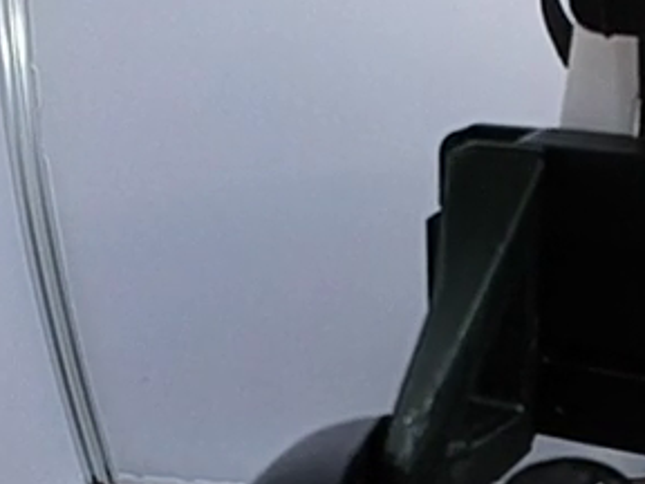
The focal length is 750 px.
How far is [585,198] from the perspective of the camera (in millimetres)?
143

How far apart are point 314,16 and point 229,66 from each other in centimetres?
10.5

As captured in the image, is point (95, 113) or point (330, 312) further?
point (95, 113)

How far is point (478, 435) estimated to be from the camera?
0.414 feet

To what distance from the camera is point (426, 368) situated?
106mm

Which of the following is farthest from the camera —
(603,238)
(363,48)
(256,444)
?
(256,444)

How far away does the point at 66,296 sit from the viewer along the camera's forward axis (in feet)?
2.954

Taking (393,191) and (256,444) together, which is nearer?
(393,191)

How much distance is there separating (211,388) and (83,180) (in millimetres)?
285

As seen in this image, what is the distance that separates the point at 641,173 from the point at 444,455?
0.069 meters

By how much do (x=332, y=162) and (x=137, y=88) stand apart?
0.810 feet

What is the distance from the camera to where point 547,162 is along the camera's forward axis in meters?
0.144

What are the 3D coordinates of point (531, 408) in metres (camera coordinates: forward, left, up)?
(0.151, -0.044, -0.035)

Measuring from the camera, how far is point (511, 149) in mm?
144

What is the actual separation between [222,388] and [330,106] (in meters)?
0.337

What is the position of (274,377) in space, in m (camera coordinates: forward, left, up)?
(0.819, 0.054, -0.147)

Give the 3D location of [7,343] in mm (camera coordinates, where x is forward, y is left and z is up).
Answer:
(828, 369, -110)

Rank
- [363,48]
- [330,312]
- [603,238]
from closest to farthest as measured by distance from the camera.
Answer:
[603,238] → [363,48] → [330,312]

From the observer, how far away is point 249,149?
0.786m

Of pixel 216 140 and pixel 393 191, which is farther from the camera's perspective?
pixel 216 140

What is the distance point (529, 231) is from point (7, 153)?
0.848 metres

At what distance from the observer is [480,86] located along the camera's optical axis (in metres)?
0.691

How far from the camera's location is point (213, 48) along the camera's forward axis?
2.571 ft
